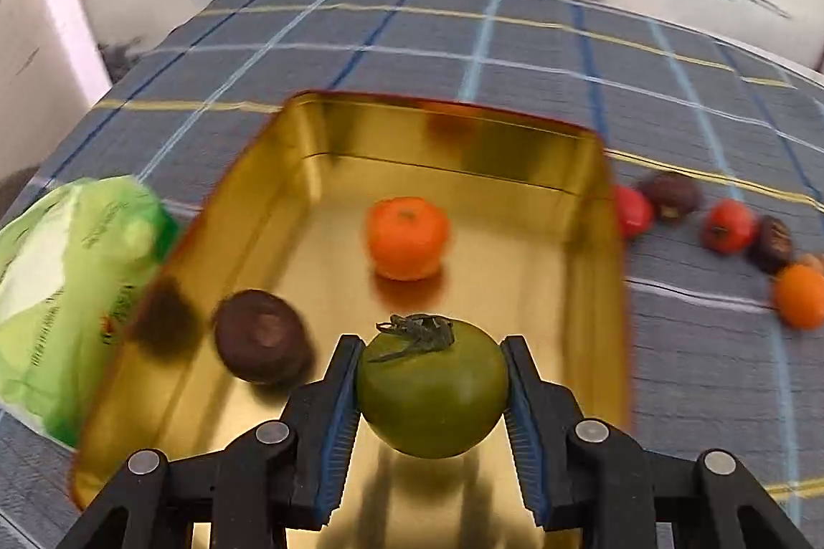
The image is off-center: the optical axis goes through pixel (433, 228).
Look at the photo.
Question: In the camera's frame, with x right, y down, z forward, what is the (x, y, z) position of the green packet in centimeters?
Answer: (-15.7, 1.5, 14.1)

